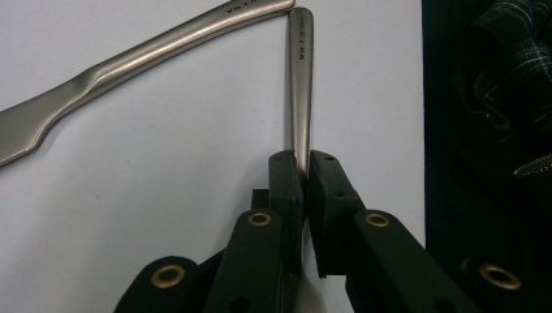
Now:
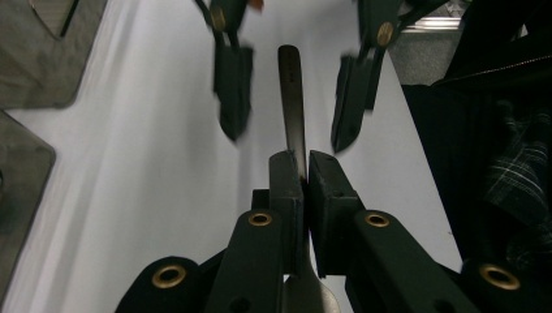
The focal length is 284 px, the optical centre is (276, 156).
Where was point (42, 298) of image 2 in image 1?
out of view
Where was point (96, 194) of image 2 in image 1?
out of view
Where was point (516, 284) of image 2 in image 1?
on the gripper
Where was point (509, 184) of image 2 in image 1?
[495, 13]
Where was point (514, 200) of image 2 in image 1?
[494, 23]
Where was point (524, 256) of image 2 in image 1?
[485, 83]
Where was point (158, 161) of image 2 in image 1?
out of view
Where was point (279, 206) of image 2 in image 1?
on the gripper
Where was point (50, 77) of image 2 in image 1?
out of view
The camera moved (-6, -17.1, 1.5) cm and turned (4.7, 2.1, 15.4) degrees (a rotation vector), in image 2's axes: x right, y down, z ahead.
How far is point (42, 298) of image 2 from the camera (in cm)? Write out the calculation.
In image 1: out of view, so can't triangulate
Depth by eye ≈ 15.6 cm
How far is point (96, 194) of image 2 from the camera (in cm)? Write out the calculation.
In image 1: out of view, so can't triangulate
Depth by eye ≈ 18.4 cm
